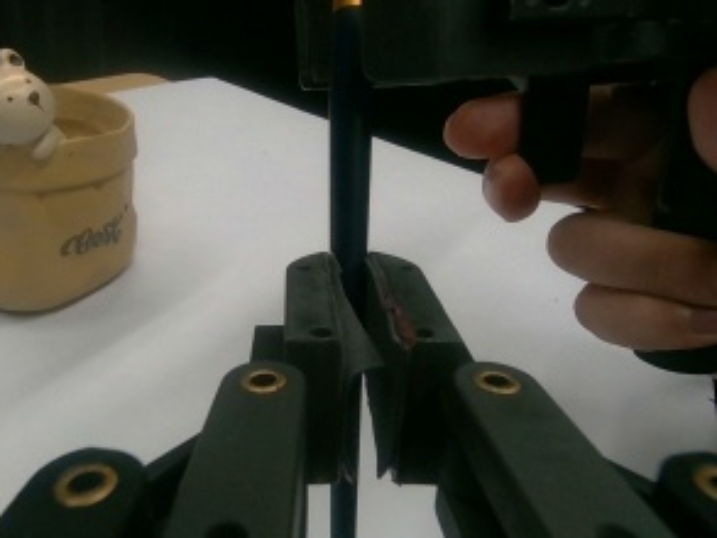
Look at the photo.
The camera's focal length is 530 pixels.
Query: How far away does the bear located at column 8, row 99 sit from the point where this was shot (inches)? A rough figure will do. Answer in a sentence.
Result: From where the picture was taken, the bear located at column 8, row 99 is about 6 inches away.
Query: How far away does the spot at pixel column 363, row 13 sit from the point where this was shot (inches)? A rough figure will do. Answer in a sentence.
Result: From where the picture was taken, the spot at pixel column 363, row 13 is about 4 inches away.
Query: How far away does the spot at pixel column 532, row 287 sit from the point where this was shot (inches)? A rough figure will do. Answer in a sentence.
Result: From where the picture was taken, the spot at pixel column 532, row 287 is about 13 inches away.
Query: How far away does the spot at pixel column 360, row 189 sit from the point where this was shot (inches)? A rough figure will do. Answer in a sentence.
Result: From where the picture was taken, the spot at pixel column 360, row 189 is about 3 inches away.
